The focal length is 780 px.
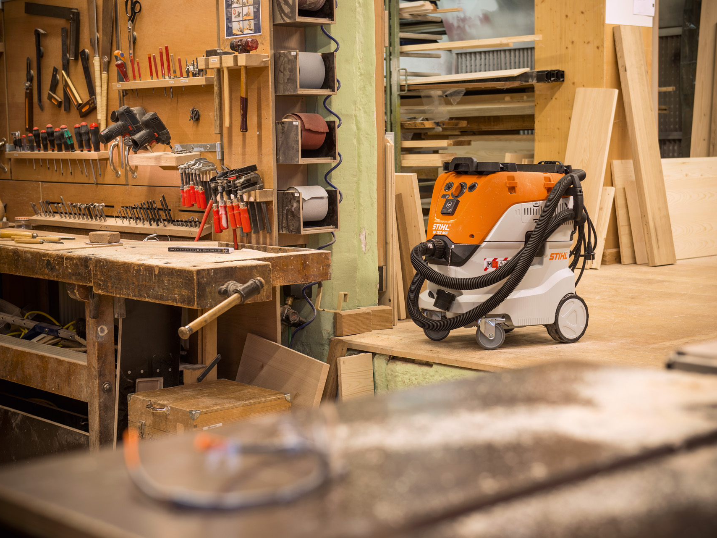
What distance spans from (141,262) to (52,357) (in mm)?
858

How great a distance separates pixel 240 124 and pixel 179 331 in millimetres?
1482

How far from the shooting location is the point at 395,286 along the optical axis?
4498 mm

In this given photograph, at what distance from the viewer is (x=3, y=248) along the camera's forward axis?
3671 millimetres

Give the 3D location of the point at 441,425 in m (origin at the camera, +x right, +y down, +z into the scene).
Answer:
(0.11, 0.20, 1.00)

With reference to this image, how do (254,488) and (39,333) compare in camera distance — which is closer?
(254,488)

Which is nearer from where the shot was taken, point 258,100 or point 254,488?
point 254,488

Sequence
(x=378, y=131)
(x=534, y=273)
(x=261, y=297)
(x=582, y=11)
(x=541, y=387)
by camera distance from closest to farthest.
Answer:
(x=541, y=387)
(x=261, y=297)
(x=534, y=273)
(x=378, y=131)
(x=582, y=11)

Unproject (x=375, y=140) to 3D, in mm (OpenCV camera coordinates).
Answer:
(90, -680, 4148)

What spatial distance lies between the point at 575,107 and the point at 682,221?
138 cm

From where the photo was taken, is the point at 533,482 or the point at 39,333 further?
the point at 39,333

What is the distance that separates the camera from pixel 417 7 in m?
7.33

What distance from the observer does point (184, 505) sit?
80 centimetres

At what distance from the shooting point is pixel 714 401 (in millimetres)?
1062

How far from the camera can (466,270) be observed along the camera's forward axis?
3559 millimetres

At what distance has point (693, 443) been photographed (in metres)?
0.94

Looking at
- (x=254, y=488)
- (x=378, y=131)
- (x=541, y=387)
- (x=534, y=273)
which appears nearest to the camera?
(x=254, y=488)

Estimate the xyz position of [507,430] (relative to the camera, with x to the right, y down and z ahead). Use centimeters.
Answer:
(19, 20, 98)

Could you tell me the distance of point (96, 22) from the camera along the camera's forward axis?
182 inches

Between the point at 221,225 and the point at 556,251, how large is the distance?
5.10ft

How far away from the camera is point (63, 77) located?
16.3ft

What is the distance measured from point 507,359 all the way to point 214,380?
1.34m

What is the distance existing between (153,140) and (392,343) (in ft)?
5.23
